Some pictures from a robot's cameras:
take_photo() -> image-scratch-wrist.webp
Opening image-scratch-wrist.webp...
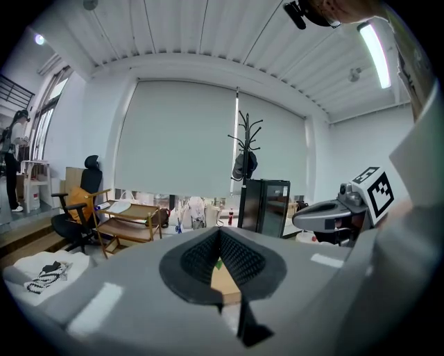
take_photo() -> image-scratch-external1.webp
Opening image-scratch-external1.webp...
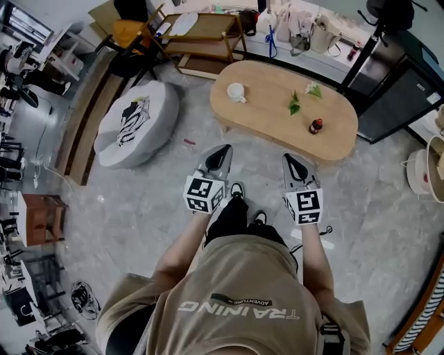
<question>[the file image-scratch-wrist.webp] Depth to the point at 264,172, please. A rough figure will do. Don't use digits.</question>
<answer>six feet</answer>
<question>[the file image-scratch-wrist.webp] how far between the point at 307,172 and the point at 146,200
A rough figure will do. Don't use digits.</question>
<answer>eleven feet</answer>
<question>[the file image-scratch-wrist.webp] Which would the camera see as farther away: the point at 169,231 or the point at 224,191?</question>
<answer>the point at 224,191</answer>
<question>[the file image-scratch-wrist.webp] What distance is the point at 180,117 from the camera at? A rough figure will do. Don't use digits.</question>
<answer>five feet</answer>
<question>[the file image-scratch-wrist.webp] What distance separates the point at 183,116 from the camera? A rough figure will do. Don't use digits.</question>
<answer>five feet</answer>
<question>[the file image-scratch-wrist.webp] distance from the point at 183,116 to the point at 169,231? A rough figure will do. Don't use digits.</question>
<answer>five feet</answer>
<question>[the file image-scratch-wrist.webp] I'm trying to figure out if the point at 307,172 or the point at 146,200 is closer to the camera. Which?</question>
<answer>the point at 146,200</answer>
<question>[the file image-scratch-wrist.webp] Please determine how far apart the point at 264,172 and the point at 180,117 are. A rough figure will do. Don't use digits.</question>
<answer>five feet</answer>
